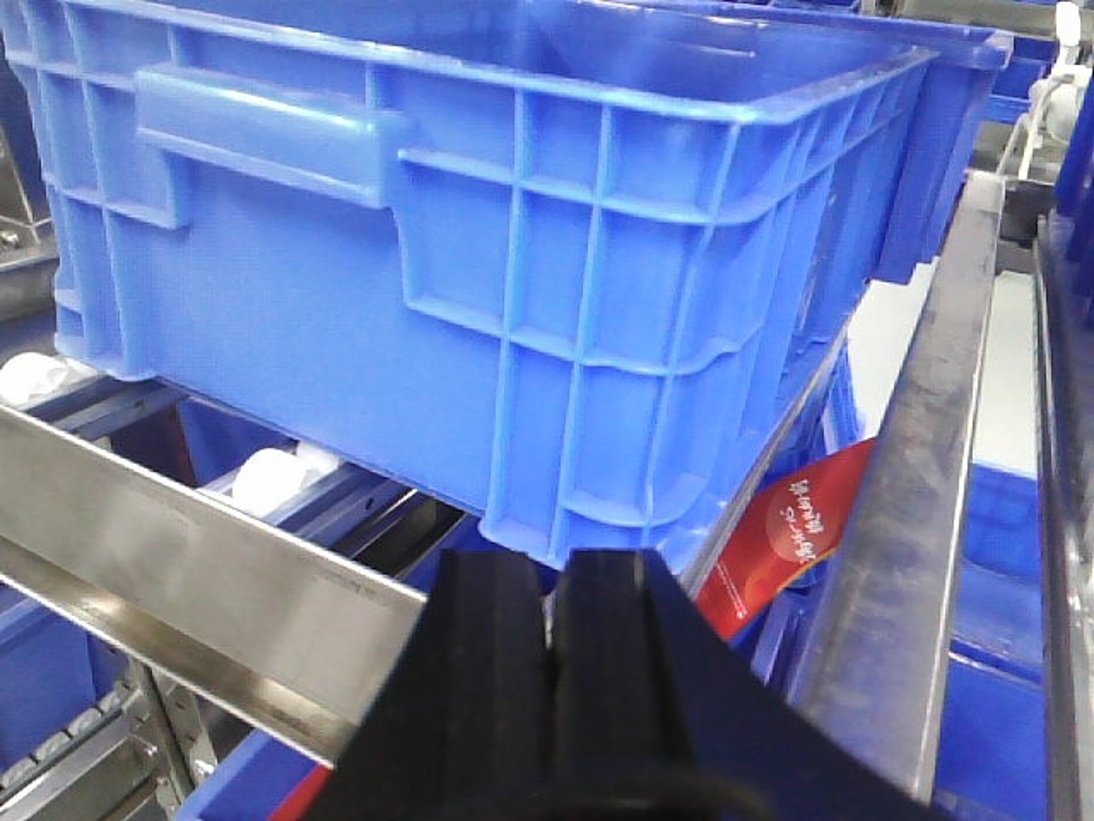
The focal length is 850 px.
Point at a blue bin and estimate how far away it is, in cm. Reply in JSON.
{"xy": [488, 247], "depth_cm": 25.7}
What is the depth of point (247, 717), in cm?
31.0
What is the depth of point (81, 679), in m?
0.83
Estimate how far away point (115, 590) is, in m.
0.32
